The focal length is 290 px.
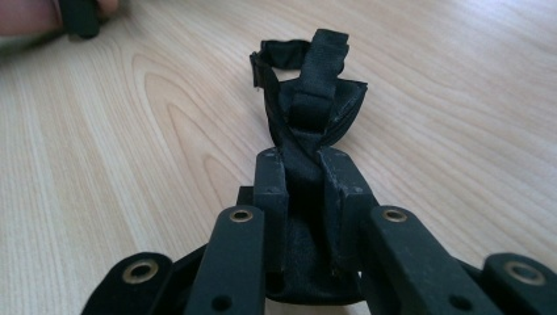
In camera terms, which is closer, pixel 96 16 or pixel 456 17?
pixel 456 17

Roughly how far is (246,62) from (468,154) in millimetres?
136

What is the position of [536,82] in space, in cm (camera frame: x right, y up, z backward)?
(13.7, 4.0, -15.0)

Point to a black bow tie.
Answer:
(309, 99)

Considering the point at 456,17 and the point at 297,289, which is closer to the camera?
the point at 297,289

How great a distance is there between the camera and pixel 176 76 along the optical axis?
0.611 ft

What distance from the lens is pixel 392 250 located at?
0.185 feet

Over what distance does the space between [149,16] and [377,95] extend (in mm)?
201

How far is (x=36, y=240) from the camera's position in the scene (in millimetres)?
128

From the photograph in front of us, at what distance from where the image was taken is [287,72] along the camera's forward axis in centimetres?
17.7

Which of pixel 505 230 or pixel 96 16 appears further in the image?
pixel 96 16

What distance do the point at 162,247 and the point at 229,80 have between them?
0.346 ft

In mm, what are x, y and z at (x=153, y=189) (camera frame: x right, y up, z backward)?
(-60, -15, -138)

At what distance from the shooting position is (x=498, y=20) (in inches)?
7.23

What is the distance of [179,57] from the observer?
199 millimetres

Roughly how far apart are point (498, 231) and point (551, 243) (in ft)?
0.055

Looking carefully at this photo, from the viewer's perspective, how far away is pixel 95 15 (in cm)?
22.1

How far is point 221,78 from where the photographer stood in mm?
180
